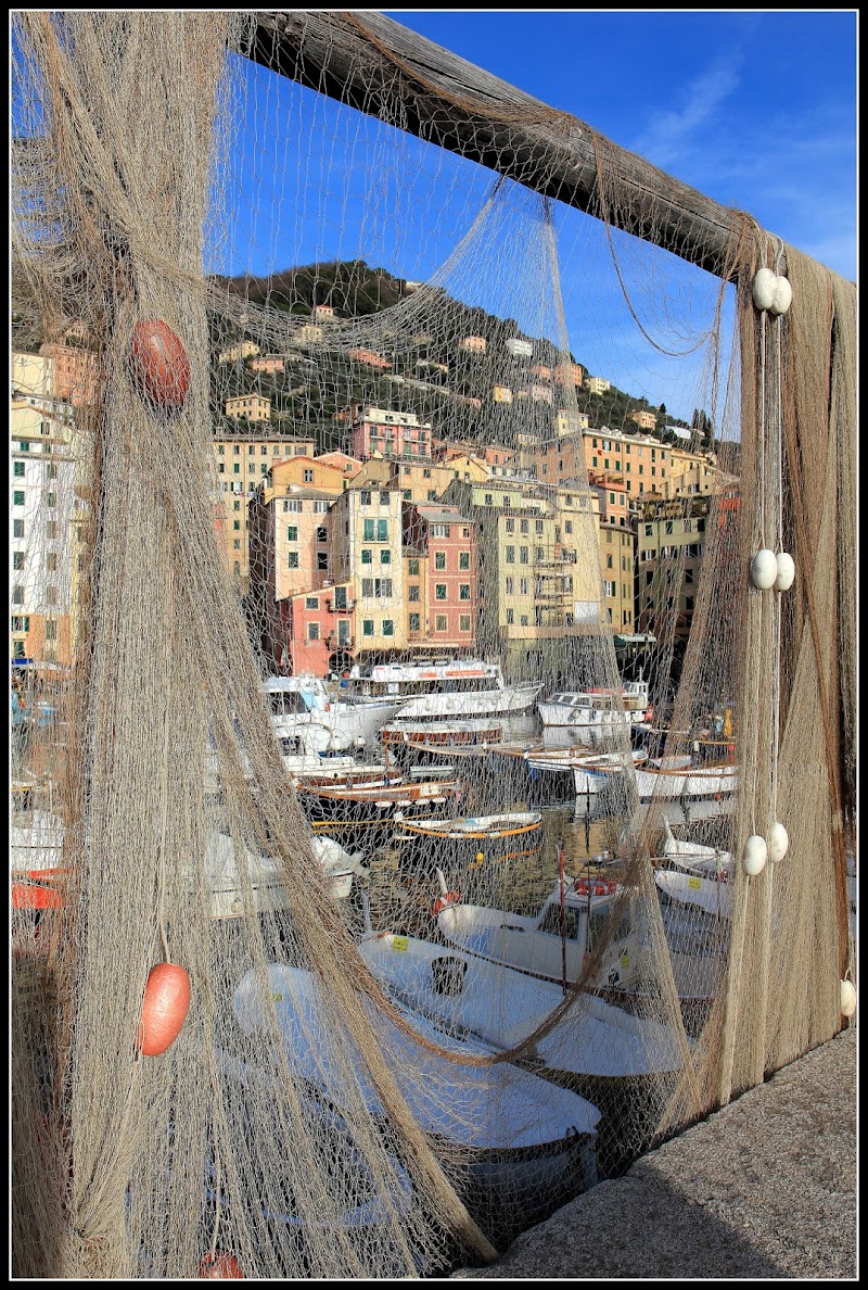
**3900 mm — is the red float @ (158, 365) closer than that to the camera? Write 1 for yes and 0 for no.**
1

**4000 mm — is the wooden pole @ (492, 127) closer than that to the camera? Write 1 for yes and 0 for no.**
1

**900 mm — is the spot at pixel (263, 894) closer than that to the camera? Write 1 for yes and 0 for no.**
0

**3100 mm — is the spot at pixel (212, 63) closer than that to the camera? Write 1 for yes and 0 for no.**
1

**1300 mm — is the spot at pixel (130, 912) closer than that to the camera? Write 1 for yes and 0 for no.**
0

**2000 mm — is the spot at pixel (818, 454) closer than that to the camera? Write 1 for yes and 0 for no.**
0

